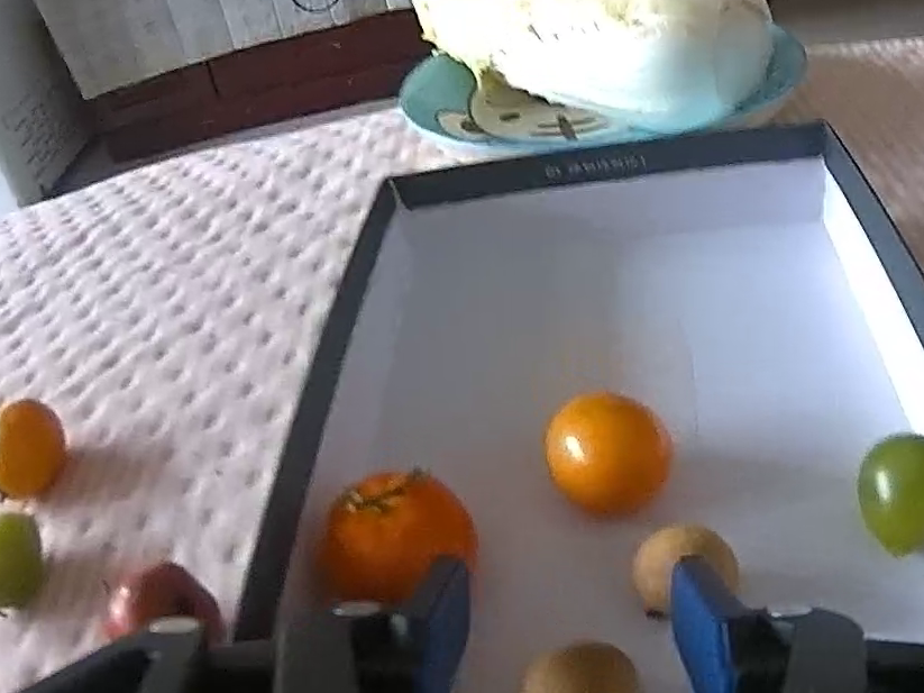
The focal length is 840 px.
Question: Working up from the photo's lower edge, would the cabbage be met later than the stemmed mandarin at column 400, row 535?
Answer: yes

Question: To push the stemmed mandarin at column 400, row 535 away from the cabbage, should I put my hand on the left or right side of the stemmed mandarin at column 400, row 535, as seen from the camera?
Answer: right

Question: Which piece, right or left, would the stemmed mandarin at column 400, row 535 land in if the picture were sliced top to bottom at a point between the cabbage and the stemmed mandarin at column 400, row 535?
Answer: left

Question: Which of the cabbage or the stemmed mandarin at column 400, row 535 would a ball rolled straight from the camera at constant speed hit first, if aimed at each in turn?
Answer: the stemmed mandarin

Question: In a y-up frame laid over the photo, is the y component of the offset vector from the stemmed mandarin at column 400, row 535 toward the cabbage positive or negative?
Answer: positive

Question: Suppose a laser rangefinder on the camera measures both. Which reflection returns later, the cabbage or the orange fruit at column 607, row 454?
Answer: the cabbage

